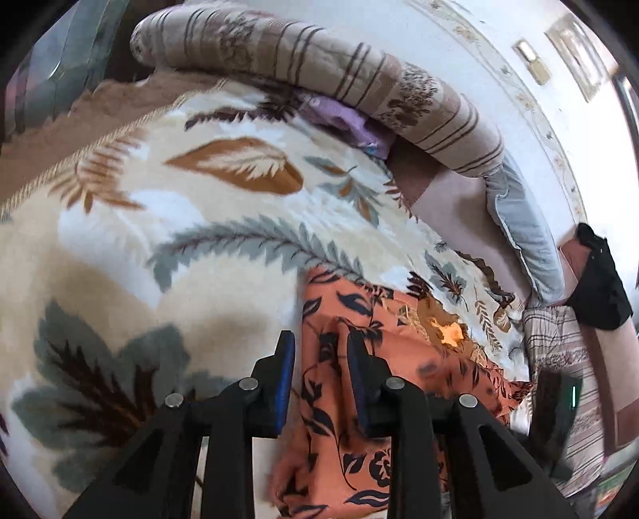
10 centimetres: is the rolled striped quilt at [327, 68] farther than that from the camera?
yes

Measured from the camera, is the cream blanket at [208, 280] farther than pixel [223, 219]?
no

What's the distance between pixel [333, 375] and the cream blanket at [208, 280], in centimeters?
Looks like 11.5 centimetres.

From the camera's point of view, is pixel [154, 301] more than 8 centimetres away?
yes

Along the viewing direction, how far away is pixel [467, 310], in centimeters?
43.7 centimetres, roughly.

